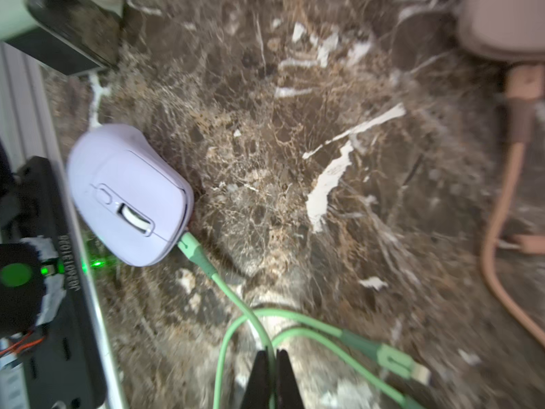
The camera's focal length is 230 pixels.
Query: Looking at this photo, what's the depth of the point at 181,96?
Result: approx. 16.5 cm
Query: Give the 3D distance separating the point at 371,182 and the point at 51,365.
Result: approx. 25.1 cm
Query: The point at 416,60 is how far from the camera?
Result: approx. 12.0 cm
